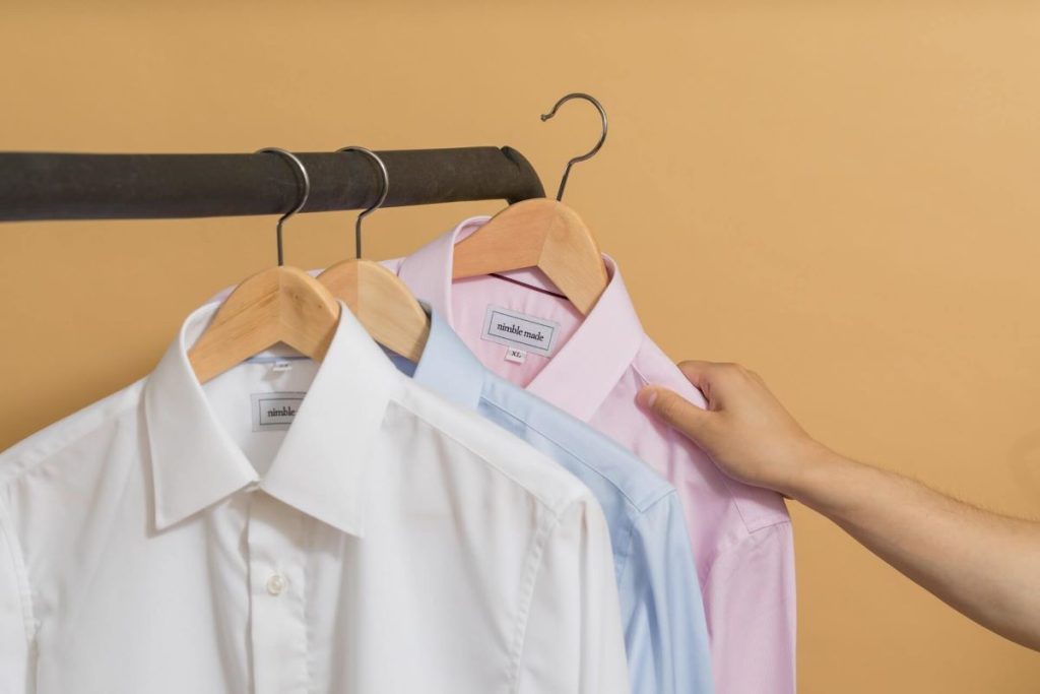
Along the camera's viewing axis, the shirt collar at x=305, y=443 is 1.16 meters out.
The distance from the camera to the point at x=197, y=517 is 1.20 meters.
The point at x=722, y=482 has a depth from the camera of 1.30 meters.
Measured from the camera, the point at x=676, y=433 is 1.32 meters away.
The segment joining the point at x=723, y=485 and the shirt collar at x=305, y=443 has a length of 0.35 meters.
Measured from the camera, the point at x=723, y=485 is 1.30 meters away.
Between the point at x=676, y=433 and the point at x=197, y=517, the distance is 0.39 meters.
